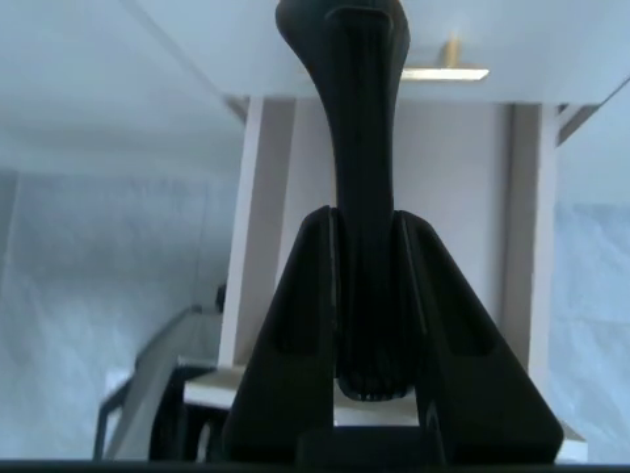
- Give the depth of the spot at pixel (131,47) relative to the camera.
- 35.8 cm
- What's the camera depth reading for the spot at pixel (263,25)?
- 30.9 cm
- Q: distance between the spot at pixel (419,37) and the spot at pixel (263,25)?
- 11.3 cm
